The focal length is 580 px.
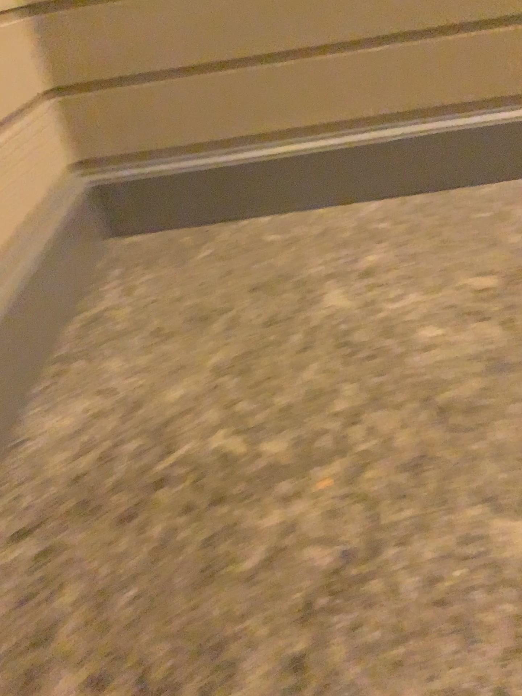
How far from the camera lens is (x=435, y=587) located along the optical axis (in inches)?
40.7

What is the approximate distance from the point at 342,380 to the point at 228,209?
133 cm

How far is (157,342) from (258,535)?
2.77 feet

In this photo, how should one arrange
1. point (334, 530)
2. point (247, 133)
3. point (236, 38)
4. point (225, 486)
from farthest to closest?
point (247, 133)
point (236, 38)
point (225, 486)
point (334, 530)

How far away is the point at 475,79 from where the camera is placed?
2.38m

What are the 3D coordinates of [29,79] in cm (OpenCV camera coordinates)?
(-77, -88, 193)

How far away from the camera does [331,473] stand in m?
1.29

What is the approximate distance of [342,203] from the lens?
261 cm

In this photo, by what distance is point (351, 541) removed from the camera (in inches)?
44.8

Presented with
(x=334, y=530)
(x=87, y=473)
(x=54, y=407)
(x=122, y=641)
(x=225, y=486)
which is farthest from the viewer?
(x=54, y=407)

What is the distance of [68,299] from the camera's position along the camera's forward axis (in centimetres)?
190

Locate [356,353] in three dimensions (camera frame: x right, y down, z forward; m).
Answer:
(0.28, 0.04, 1.65)

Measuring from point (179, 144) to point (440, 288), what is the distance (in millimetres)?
1333

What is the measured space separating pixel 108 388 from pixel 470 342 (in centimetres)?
104

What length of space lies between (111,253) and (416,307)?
1321mm

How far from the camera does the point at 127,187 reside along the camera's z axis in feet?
8.44

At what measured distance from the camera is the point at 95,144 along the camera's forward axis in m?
2.50

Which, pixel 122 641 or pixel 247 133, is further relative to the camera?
pixel 247 133

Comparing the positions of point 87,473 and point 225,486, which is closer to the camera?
point 225,486

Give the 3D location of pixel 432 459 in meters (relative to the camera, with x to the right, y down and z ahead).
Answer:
(0.38, 0.26, 1.28)

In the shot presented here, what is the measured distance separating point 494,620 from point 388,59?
2.12 meters

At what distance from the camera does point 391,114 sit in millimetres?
2461

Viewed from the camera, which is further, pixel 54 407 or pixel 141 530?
pixel 54 407
